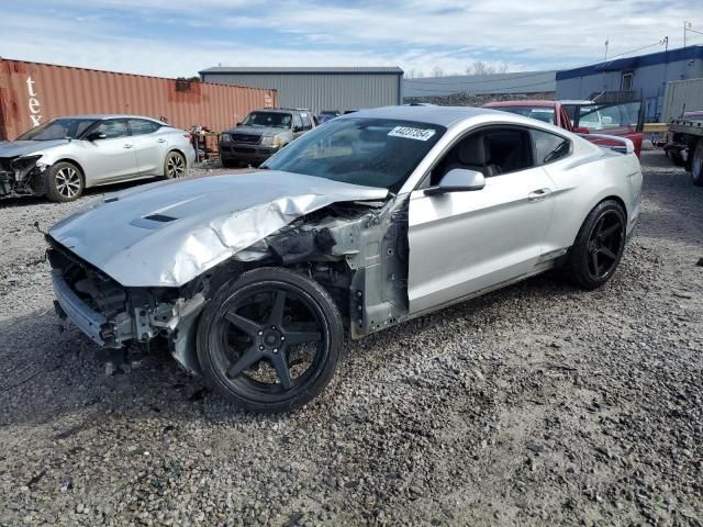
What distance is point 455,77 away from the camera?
223 ft

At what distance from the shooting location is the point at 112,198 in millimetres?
3816

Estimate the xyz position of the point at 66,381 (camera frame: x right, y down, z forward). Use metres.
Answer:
(-1.71, 0.71, 3.46)

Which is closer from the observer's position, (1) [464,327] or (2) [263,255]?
(2) [263,255]

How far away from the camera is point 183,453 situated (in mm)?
2797

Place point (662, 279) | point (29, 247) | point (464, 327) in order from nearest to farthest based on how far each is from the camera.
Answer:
point (464, 327)
point (662, 279)
point (29, 247)

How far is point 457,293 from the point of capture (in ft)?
12.7

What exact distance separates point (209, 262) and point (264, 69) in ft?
148

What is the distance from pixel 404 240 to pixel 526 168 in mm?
1470

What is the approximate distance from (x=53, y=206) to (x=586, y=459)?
8.99 metres

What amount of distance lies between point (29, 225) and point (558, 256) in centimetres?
692

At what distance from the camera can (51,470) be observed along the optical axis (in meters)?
2.67

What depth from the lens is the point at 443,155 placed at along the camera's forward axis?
3793mm

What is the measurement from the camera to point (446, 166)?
3.95 m

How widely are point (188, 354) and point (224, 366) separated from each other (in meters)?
0.20

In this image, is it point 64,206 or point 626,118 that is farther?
point 626,118

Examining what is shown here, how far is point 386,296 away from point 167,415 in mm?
1393

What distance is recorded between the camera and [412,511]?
7.97 ft

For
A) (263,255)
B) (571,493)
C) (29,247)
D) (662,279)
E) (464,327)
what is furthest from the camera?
(29,247)

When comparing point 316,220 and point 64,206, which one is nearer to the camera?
point 316,220

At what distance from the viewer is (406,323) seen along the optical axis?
4340 millimetres

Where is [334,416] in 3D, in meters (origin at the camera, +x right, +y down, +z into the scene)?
(-0.09, 0.83, 3.13)

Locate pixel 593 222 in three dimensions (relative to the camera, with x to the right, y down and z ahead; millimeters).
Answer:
(1981, -337, 4715)
